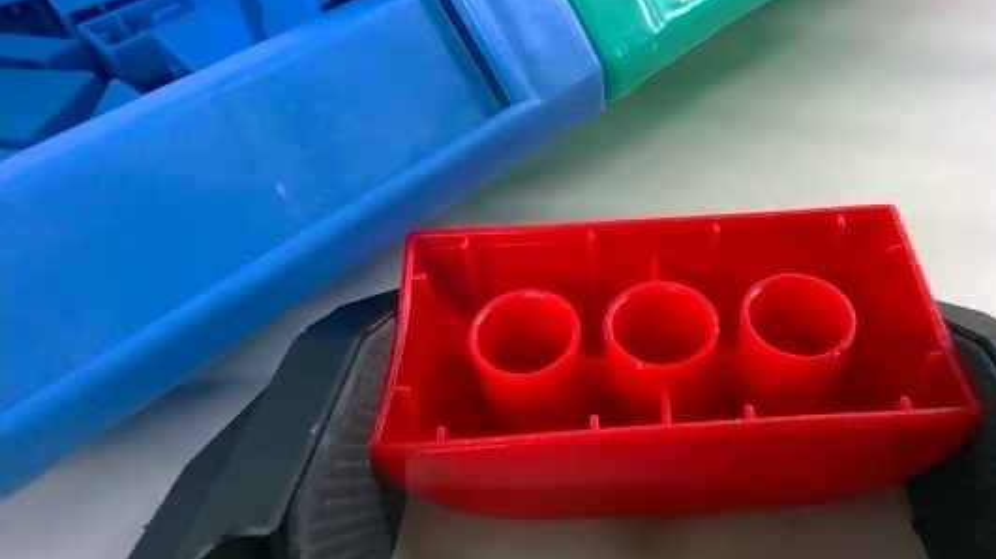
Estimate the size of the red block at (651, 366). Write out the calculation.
Physical size ≈ 5.7 cm
Opposite edges: (388, 381), (954, 350)
Size in the image = √((954 − 388)² + (381 − 350)²) = 567 px
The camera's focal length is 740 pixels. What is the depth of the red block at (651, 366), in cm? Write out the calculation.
Distance = focal length × physical size / size in the image = 740 × 5.7 / 567 = 7.4 cm
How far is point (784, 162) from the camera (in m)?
0.127
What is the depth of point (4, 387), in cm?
6.7
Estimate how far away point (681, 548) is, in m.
0.086
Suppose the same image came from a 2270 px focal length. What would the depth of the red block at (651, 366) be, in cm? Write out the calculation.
Distance = focal length × physical size / size in the image = 2270 × 5.7 / 567 = 22.8 cm
